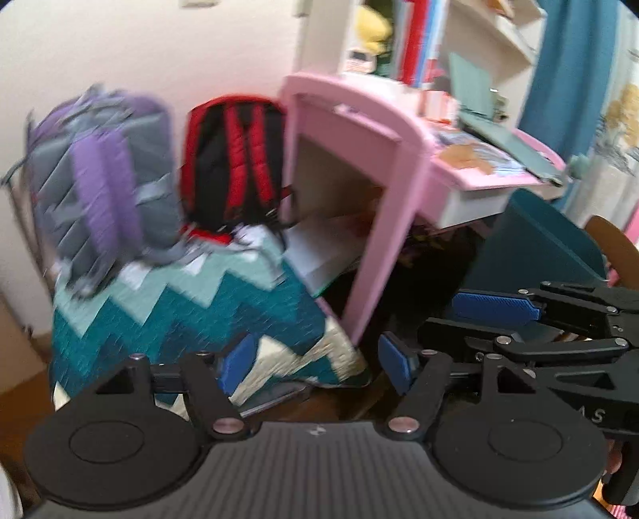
Point x=484, y=212 sits 502 mm from the camera.
Out of point x=247, y=170 and point x=430, y=209, closest to the camera is point x=430, y=209.
The range from the camera to point x=341, y=110 is 602 mm.
Point x=489, y=108 lies at roughly 948 mm from the camera.
The depth of point x=282, y=72 is 688 mm.
